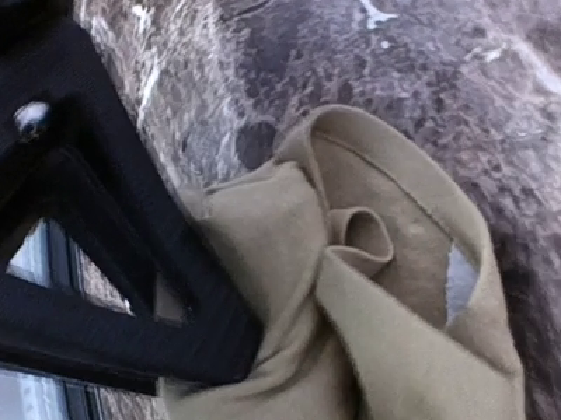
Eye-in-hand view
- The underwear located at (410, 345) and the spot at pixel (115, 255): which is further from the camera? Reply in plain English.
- Of the underwear located at (410, 345) and the spot at pixel (115, 255), the more distant from the viewpoint is the spot at pixel (115, 255).
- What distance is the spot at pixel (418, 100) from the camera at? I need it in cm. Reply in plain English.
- The estimated depth of the spot at pixel (418, 100) from the camera is 10.2 centimeters.
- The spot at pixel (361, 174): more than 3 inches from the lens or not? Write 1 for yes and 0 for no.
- 1
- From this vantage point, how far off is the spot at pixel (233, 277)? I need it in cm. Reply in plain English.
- From the viewpoint of this photo, the spot at pixel (233, 277) is 9.5 centimeters away.
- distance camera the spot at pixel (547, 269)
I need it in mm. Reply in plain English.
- The spot at pixel (547, 269) sits 77 millimeters from the camera.
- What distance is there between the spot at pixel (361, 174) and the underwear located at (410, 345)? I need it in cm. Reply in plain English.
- From the spot at pixel (361, 174) to the underwear located at (410, 345) it is 4.0 centimeters.
